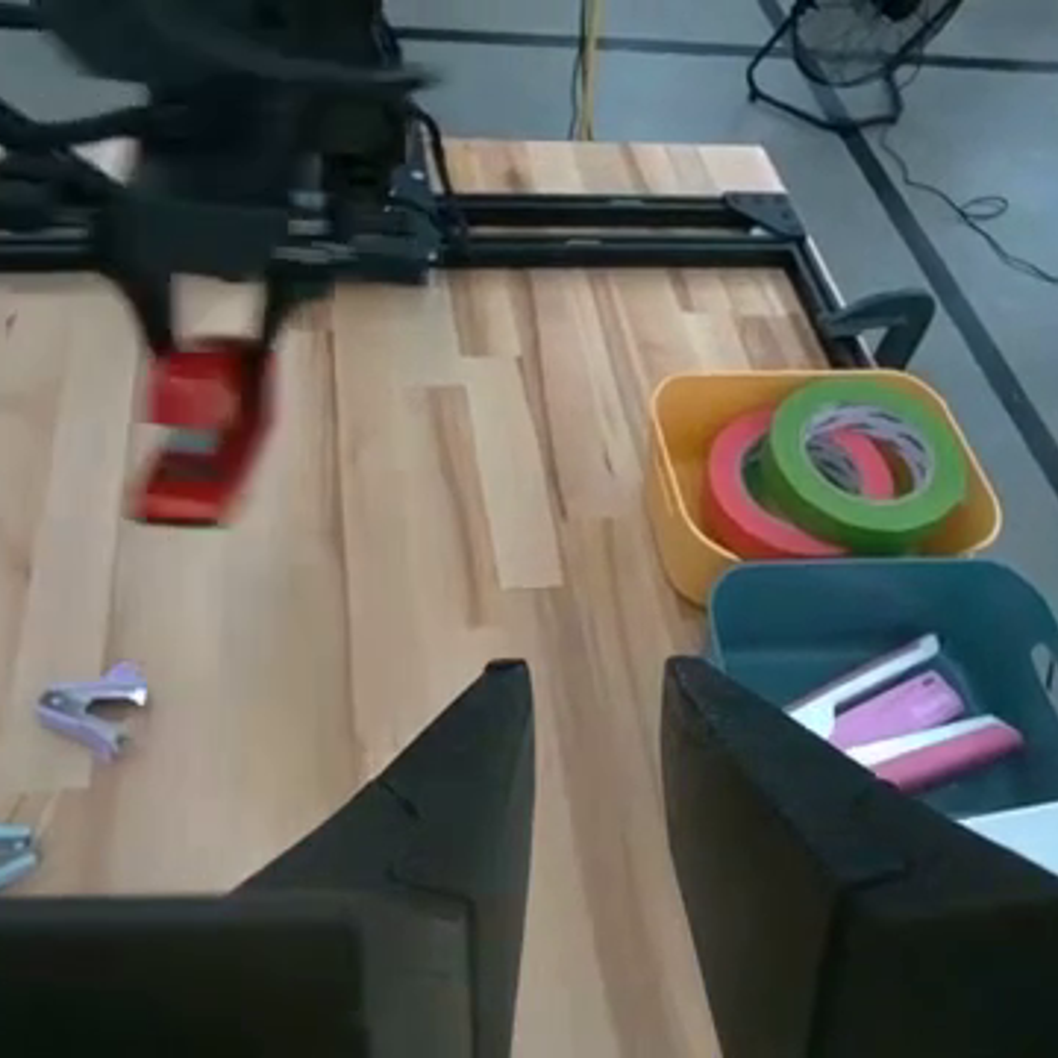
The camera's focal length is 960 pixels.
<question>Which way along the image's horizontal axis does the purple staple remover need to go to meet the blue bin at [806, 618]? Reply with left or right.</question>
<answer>right</answer>
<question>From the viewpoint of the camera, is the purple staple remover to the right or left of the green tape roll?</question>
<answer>left</answer>
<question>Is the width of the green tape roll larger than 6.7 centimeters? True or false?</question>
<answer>True</answer>
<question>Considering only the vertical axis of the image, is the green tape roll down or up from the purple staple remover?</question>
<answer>up</answer>
